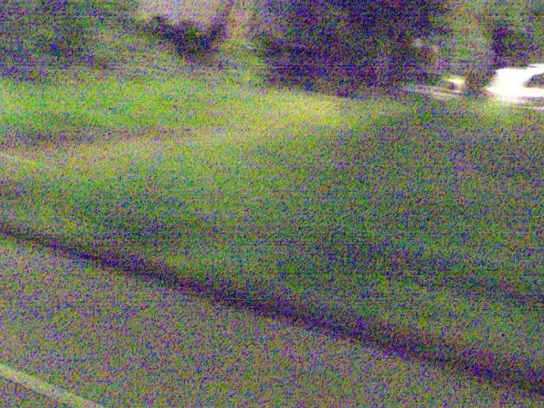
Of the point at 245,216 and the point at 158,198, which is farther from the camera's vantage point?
the point at 158,198

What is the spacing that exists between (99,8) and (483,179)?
1263 centimetres

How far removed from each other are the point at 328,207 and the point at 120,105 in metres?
8.43

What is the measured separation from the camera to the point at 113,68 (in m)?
17.3

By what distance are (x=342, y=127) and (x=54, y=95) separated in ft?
23.0

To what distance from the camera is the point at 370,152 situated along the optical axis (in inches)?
336

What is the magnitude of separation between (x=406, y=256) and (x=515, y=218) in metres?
1.26

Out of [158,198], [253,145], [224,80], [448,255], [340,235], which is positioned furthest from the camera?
[224,80]

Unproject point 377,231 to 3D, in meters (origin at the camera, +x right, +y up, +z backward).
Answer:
(0.85, -0.21, -6.70)

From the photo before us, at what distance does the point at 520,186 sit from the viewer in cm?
766

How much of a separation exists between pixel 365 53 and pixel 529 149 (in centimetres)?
2900

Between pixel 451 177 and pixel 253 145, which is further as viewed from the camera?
pixel 253 145

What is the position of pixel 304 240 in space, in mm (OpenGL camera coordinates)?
(246, -251, -6195)

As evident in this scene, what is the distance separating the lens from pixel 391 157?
7.64 meters

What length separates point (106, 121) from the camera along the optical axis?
43.9 feet

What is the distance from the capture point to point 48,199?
7434mm

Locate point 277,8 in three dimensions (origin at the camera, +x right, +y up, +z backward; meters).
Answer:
(0.43, 13.24, -57.31)

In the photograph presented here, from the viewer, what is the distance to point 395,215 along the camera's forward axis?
6.84 meters

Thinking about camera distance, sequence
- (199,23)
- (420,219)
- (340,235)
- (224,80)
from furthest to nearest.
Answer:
(199,23) → (224,80) → (420,219) → (340,235)

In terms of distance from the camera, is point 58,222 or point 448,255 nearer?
point 448,255

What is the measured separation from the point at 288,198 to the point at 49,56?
34.8ft

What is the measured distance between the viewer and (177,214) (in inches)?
263

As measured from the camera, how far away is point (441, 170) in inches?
323
